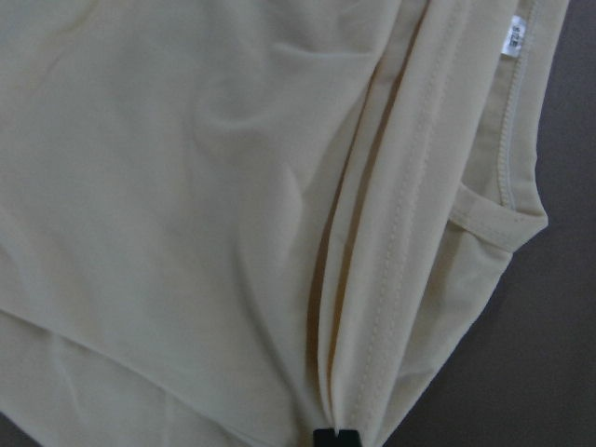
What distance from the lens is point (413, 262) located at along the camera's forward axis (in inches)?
6.59

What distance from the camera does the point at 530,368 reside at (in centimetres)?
18.0

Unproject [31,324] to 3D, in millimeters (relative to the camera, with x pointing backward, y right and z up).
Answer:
(-174, -109, -42)

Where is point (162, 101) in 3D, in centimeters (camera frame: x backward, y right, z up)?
(-18.5, -5.9, 5.2)

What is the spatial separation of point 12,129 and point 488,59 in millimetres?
205

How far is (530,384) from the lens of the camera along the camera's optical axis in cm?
18.0

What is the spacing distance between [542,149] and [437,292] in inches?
3.22

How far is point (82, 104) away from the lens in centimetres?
18.2

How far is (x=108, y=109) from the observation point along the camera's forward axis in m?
0.183

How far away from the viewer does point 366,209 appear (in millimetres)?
170

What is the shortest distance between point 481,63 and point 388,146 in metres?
0.058

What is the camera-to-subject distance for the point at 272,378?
171mm

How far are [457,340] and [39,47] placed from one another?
0.215 metres

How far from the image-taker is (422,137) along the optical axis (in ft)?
0.579

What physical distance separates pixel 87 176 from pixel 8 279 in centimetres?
5.2

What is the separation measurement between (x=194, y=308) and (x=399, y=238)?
0.285ft

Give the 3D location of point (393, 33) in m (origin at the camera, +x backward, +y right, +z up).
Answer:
(-0.187, 0.041, 0.082)

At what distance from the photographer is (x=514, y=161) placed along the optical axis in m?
0.189
